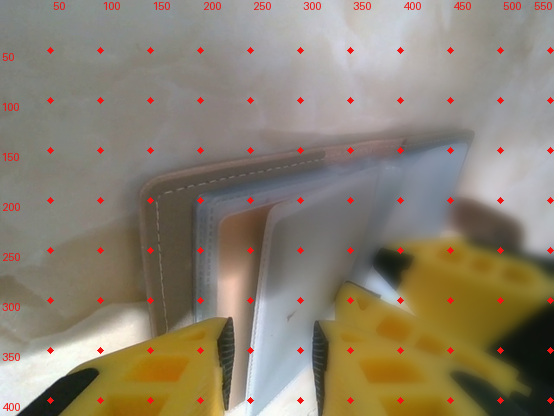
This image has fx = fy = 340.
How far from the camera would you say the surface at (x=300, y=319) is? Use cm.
13.3 cm
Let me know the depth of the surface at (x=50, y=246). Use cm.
7.4 cm
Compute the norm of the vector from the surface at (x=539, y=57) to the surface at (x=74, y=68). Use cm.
22.5 cm
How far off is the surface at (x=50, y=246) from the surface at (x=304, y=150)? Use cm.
7.3 cm
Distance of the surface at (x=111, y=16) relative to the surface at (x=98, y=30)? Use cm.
0.4 cm
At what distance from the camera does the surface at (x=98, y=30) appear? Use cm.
6.3 cm
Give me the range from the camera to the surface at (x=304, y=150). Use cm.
10.8 cm
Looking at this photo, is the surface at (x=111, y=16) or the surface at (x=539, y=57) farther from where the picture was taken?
The surface at (x=539, y=57)
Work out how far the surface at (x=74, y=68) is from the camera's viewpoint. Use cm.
6.3 cm
